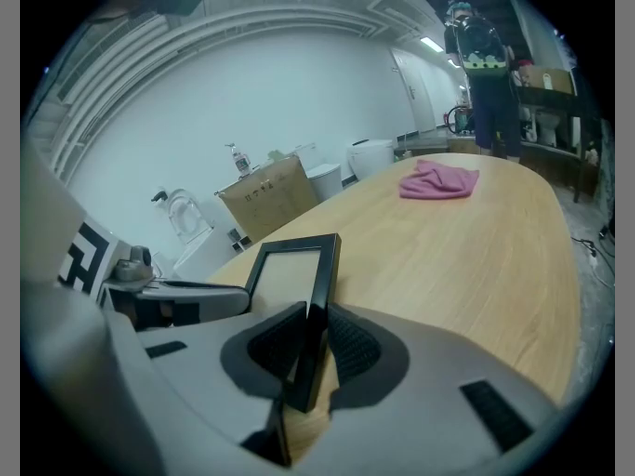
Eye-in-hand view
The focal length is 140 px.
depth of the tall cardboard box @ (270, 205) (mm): 833
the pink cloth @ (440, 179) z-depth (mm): 205
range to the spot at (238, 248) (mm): 1528
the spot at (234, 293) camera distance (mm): 121
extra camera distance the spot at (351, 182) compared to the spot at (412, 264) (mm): 1739
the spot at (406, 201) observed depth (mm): 228
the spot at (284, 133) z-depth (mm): 1311
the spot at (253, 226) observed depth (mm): 850
